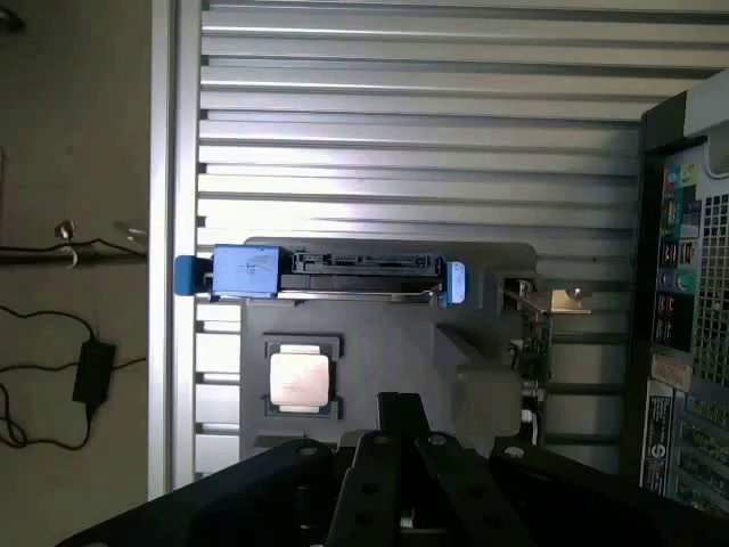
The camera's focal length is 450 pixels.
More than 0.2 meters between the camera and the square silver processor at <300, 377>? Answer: Yep.
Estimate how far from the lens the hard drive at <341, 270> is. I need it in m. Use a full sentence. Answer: The hard drive at <341, 270> sits 0.182 meters from the camera.
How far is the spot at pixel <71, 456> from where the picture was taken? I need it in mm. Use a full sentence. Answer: From where the picture was taken, the spot at pixel <71, 456> is about 1227 millimeters away.
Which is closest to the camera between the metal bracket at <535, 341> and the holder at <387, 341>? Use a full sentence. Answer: The metal bracket at <535, 341> and the holder at <387, 341> differ in depth, and the closer of them is the metal bracket.
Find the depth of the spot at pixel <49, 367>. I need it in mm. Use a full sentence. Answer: Looking through the camera, the spot at pixel <49, 367> is about 1216 millimeters away.
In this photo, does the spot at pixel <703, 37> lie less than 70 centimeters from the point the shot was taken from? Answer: Yep.
